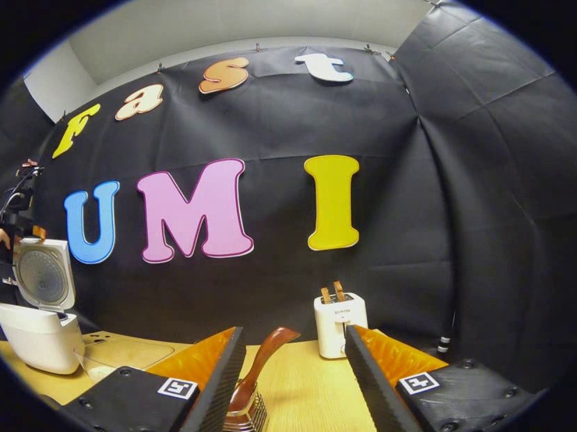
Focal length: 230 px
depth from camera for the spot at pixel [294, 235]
Its depth is about 63.6 cm.
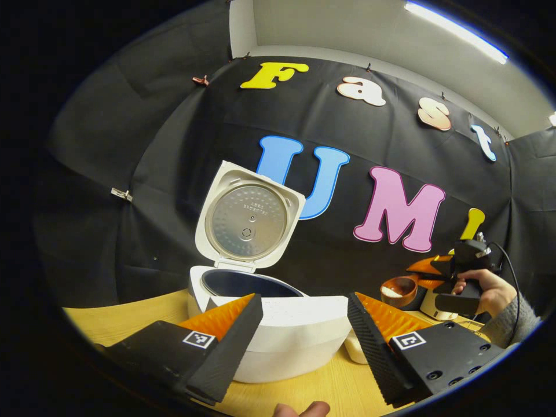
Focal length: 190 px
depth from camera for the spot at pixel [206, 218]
Its depth is about 37.5 cm.
